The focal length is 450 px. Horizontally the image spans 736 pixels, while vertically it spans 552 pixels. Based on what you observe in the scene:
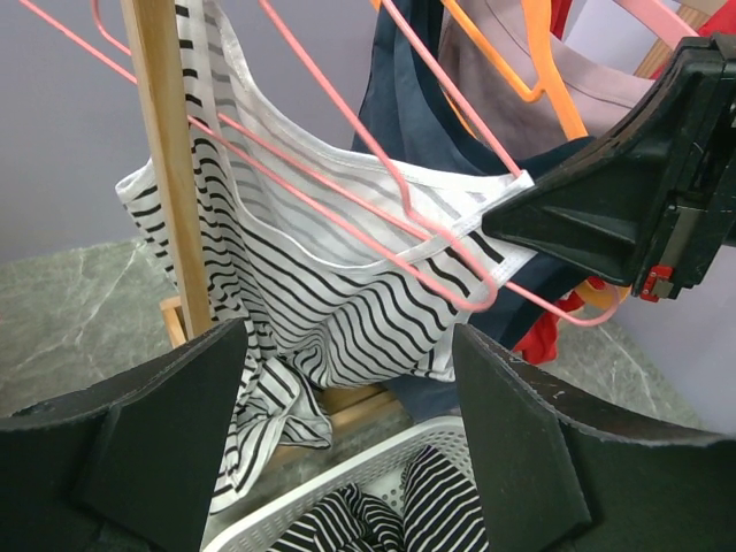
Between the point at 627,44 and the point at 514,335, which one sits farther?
the point at 627,44

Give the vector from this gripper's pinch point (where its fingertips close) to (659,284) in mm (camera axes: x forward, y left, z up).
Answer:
(48, -136, 15)

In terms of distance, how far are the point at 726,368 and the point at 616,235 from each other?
0.626 meters

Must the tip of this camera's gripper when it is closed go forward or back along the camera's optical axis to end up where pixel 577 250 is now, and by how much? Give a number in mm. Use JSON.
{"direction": "forward", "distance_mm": 80}

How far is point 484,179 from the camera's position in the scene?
0.257 m

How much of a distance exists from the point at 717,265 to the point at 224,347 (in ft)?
2.438

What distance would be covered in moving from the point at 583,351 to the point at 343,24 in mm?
597

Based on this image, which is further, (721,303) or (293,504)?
(721,303)

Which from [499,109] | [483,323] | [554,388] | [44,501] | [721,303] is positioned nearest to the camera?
[44,501]

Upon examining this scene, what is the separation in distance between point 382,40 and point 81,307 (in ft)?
1.649

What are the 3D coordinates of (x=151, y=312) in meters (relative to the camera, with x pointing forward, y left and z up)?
(0.605, 0.291, -0.045)

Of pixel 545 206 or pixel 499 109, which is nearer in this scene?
pixel 545 206

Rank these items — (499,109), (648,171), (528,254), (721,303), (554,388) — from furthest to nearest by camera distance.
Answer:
(721,303) > (499,109) > (528,254) > (648,171) > (554,388)

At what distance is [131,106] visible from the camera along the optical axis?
54.0 cm

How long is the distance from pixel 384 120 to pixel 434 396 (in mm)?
262

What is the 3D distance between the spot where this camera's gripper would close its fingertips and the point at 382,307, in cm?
20.4

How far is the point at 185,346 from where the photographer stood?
0.115 meters

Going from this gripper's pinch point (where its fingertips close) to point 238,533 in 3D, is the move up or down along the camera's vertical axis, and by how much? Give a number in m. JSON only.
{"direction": "down", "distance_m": 0.208}

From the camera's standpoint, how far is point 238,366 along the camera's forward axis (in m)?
0.143

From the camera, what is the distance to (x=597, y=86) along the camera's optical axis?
0.370 m

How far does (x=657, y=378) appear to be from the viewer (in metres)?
0.710

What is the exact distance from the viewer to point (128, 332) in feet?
1.909

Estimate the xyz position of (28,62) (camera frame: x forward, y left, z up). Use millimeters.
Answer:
(460, 349, 223)

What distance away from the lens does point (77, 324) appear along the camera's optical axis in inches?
22.62

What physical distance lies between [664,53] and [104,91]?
579mm

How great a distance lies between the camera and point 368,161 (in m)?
0.275

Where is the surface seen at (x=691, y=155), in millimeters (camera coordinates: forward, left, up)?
(172, -126, 48)
